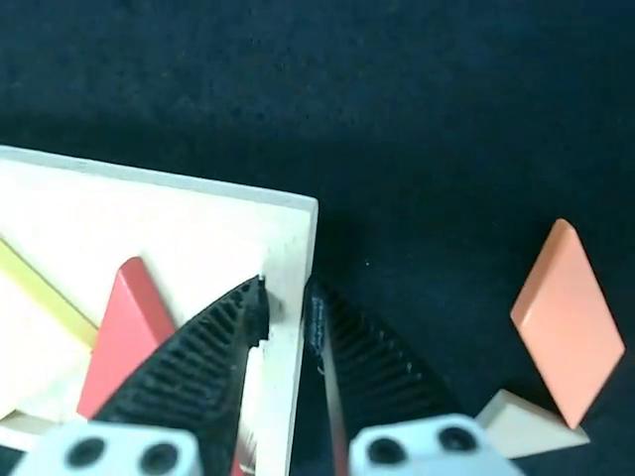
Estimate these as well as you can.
[request] Has the surface at <580, 426> got more than 20cm of space between it and the camera?
[reply] Nope
[request] Has the surface at <232, 201> got more than 20cm of space between it and the camera?
[reply] Nope
[request] Has the surface at <304, 357> got more than 7cm of space between it and the camera?
[reply] Yep
[request] Has the surface at <154, 319> got more than 30cm of space between it and the camera?
[reply] Nope
[request] Has the surface at <283, 342> got more than 30cm of space between it and the camera?
[reply] Nope
[request] Has the surface at <578, 46> got more than 15cm of space between it and the camera?
[reply] Nope
